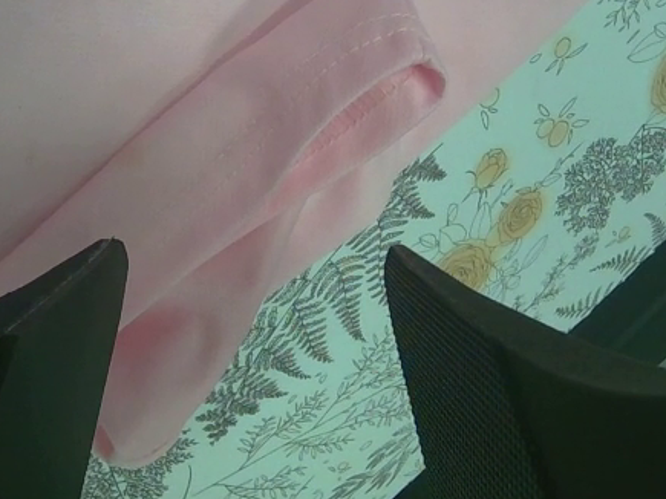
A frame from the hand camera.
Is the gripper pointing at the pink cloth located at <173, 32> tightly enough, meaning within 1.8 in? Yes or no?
Yes.
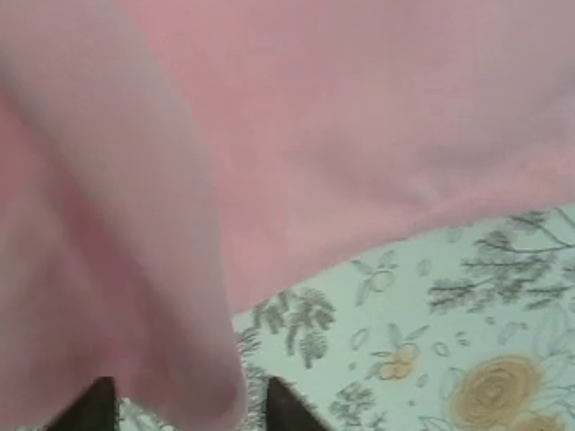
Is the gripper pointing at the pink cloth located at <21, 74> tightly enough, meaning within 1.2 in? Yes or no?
No.
